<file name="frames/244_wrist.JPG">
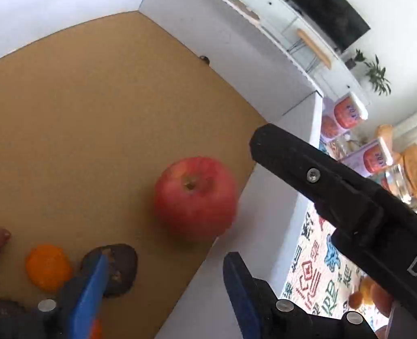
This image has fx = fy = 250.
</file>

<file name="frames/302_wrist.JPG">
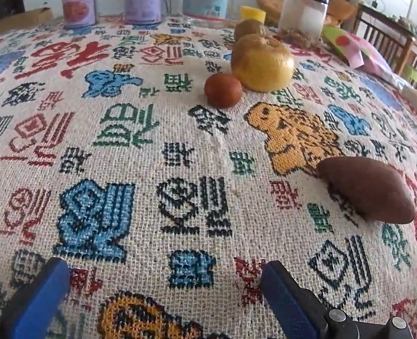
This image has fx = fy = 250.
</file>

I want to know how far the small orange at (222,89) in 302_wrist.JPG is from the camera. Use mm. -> 197 millimetres
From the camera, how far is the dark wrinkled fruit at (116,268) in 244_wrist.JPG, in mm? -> 150 millimetres
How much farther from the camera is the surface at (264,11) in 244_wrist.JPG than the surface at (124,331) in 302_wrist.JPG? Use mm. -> 2208 millimetres
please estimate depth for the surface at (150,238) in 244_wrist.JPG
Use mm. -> 199 millimetres
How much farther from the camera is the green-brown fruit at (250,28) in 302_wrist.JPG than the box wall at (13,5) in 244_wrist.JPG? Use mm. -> 172 millimetres
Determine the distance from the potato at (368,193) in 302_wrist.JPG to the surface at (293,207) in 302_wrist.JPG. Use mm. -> 57 millimetres
